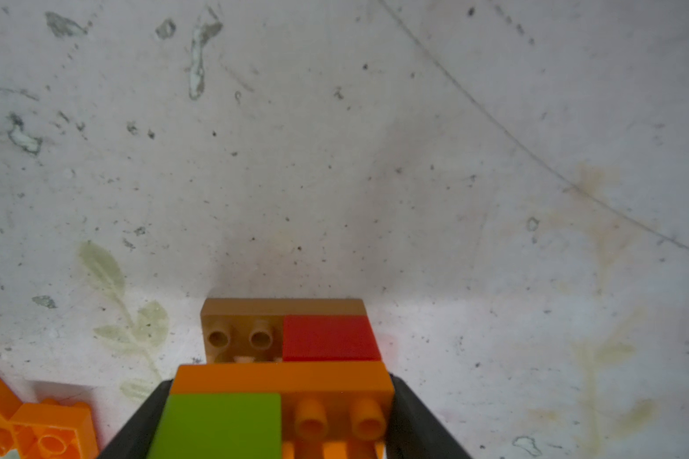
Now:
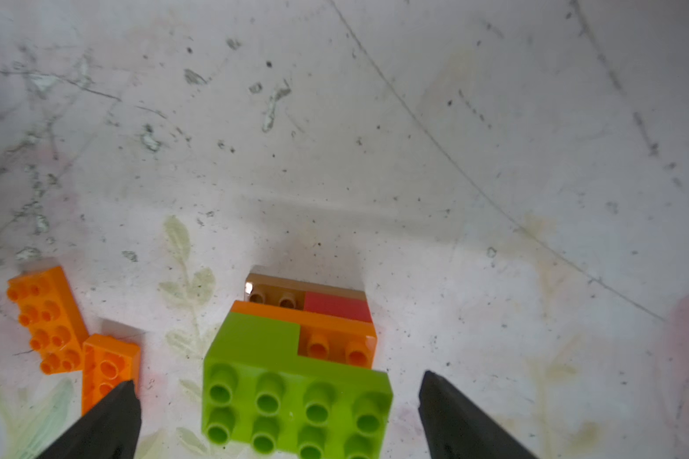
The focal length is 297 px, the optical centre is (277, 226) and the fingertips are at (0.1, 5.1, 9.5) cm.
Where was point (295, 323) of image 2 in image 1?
[273, 392]
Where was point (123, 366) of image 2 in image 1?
[71, 436]
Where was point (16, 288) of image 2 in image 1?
out of view
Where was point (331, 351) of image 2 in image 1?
[330, 423]
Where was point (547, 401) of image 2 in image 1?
[596, 386]
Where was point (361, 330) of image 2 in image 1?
[370, 382]
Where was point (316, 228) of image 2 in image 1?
[292, 228]
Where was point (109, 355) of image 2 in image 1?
[48, 429]
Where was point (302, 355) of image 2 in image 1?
[289, 439]
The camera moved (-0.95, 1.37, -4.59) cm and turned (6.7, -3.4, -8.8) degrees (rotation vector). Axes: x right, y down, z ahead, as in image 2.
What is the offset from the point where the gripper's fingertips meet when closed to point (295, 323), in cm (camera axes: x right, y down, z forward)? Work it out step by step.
Same point in image 1: (273, 392)
Lens distortion: small
With the camera's turn undone = (273, 392) rotated by (-6.7, 3.4, 8.8) degrees = (261, 439)
Disparity in y = 439 - 323 = 116 px
Pixels from centre = 439 - 226 = 213 px
Depth = (focal length * move down - pixels from centre * move ahead) / disparity = (297 * 1.37 - 213 * (-4.59)) / 116 = (406.89 - (-977.67)) / 116 = 1384.56 / 116 = 11.9 cm
Right of the camera ≈ 0.7 cm
Down from the camera ≈ 3.6 cm
Offset = (right, down, depth) - fingertips = (0.7, 3.6, 11.9) - (0.1, 5.1, 9.5) = (0.6, -1.5, 2.4) cm
Would the fingertips close on that exact spot? no
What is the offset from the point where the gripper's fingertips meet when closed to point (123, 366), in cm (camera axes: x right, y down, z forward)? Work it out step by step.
Same point in image 1: (71, 436)
Lens distortion: small
With the camera's turn undone = (71, 436) rotated by (-6.7, 3.4, 8.8) degrees = (47, 446)
Disparity in y = 446 - 366 = 80 px
Pixels from centre = 446 - 226 = 220 px
Depth = (focal length * move down - pixels from centre * move ahead) / disparity = (297 * 1.37 - 220 * (-4.59)) / 80 = (406.89 - (-1009.8)) / 80 = 1416.69 / 80 = 17.7 cm
Right of the camera ≈ -9.2 cm
Down from the camera ≈ 7.8 cm
Offset = (right, down, depth) - fingertips = (-9.2, 7.8, 17.7) - (0.1, 5.1, 9.5) = (-9.3, 2.7, 8.2) cm
Would the fingertips close on that exact spot? no
